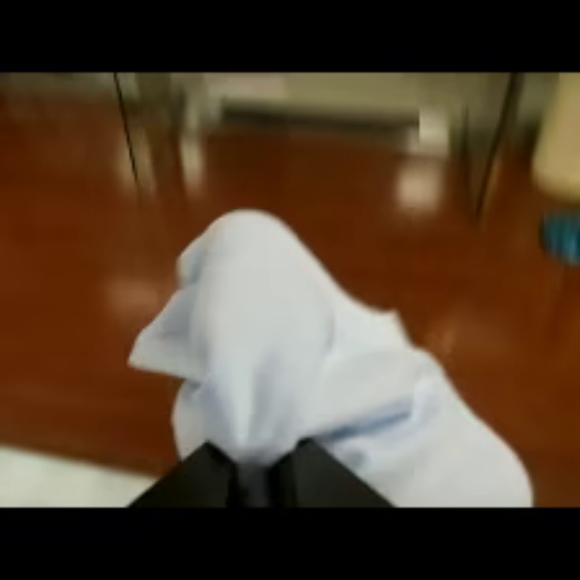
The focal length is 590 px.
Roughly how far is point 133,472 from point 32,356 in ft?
0.872

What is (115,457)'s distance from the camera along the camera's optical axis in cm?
75.5

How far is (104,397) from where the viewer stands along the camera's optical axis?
824mm

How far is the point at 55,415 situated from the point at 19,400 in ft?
0.207

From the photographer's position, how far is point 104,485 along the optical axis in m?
0.728

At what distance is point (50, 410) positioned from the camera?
0.810 metres

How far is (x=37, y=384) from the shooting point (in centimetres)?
84.2

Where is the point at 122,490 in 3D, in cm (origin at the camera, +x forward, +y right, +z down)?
(72.2, -15.7, 20.5)

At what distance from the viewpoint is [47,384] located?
84.2cm

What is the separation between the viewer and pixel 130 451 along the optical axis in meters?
0.760

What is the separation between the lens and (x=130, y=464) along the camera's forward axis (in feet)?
2.451

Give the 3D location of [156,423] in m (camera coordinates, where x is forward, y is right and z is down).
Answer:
(0.790, -0.127, 0.135)

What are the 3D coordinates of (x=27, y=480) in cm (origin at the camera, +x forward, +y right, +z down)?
(73.6, -27.8, 19.6)

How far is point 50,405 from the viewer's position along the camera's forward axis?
0.815 m
